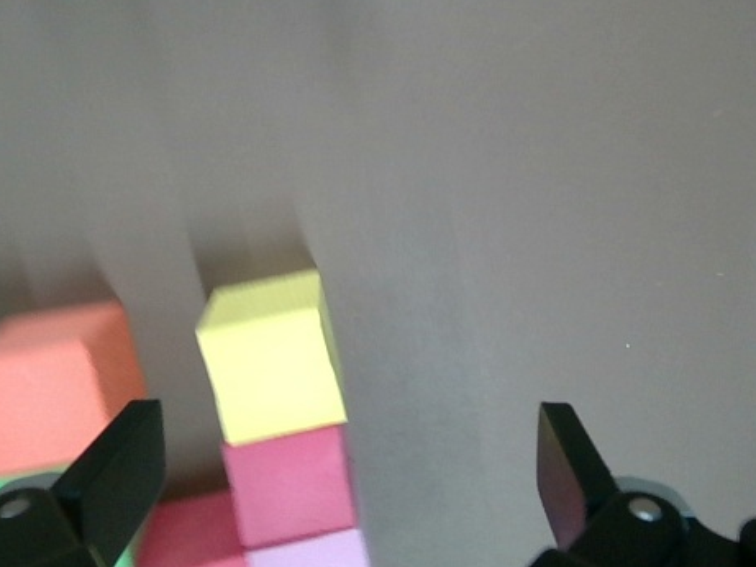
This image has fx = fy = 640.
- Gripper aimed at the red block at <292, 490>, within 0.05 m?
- No.
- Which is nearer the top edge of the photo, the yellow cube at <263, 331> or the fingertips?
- The yellow cube at <263, 331>.
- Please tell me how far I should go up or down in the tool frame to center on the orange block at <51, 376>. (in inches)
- Down: 1.3 in.
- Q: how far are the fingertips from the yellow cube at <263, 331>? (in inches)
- Approximately 5.6 in.
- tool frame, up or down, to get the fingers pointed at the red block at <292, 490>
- Down.
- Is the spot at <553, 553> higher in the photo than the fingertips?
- No.
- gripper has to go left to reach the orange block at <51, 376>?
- Yes.
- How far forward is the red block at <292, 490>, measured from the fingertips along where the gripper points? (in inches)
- Approximately 5.5 in.
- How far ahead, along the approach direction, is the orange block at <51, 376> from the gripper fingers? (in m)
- Approximately 0.134 m.
